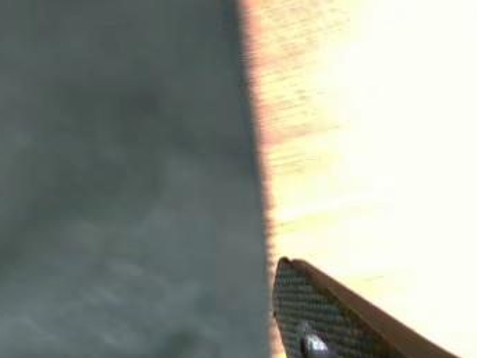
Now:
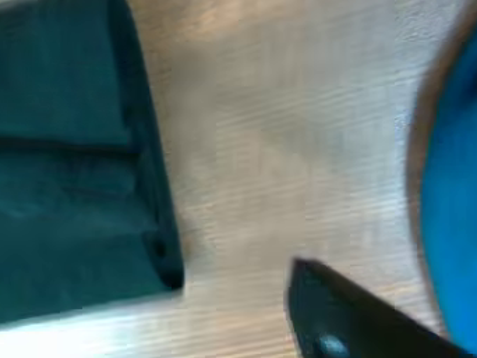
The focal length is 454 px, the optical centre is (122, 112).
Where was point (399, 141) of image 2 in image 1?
out of view
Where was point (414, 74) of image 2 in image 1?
out of view
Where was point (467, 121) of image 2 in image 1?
out of view
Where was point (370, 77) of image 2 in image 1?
out of view
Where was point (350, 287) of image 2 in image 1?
on the gripper
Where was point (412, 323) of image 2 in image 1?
on the gripper
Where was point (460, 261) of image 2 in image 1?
out of view
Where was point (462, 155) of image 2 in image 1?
out of view
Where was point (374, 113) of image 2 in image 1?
out of view
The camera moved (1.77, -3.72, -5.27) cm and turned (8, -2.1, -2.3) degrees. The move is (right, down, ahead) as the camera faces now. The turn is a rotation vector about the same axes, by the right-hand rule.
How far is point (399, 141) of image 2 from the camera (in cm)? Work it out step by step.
In image 1: out of view, so can't triangulate
Depth by eye ≈ 15.6 cm
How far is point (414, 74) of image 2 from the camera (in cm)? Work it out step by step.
In image 1: out of view, so can't triangulate
Depth by eye ≈ 14.9 cm
